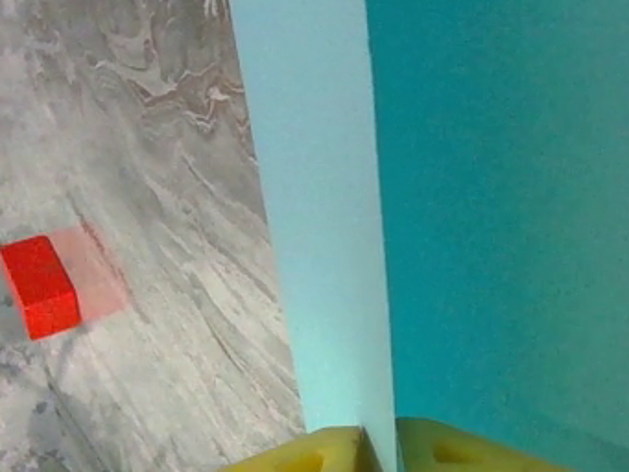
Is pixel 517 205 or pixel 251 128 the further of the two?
pixel 251 128

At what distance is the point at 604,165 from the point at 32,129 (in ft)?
1.294

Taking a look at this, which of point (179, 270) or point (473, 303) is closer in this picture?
point (473, 303)

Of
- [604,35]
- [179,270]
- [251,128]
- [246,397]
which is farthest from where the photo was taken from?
[179,270]

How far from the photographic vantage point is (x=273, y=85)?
0.142 m

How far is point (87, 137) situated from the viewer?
0.306 metres

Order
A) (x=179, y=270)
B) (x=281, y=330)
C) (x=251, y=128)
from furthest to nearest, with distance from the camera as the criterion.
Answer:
(x=179, y=270) → (x=281, y=330) → (x=251, y=128)

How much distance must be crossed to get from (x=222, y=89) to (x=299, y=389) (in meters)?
0.076

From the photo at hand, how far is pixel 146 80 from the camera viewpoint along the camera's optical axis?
0.716 ft

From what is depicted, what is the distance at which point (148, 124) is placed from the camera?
0.229m

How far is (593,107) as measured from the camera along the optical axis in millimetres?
74

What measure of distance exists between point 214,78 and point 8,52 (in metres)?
0.285

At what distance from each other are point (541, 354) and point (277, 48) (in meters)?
0.078

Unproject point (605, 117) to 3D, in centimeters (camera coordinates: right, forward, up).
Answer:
(3.1, 7.4, 1.3)

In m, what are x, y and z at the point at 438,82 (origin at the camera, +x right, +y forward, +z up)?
(0.014, 0.078, 0.017)

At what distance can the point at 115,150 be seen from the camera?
0.273 meters

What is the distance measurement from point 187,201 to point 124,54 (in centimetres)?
5.3

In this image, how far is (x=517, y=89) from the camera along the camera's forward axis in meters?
0.076

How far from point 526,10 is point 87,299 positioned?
0.380 m

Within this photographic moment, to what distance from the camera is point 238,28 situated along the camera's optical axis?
0.147 meters

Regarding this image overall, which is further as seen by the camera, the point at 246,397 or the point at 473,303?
the point at 246,397

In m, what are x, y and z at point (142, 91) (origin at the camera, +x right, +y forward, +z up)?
(-0.053, 0.225, 0.045)

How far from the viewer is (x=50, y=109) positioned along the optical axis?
1.163ft
